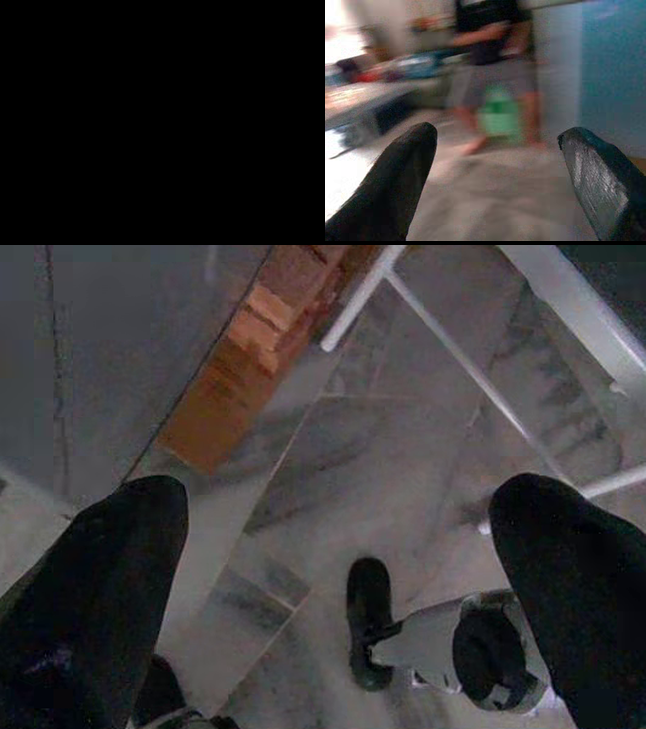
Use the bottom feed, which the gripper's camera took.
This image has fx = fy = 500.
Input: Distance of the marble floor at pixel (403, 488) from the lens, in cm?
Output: 77.5 centimetres
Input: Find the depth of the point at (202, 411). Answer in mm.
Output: 696 millimetres
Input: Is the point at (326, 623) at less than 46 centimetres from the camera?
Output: nope
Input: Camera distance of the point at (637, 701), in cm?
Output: 6.4 centimetres
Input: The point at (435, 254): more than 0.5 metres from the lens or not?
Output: yep
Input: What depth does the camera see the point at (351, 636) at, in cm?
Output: 71.0 centimetres
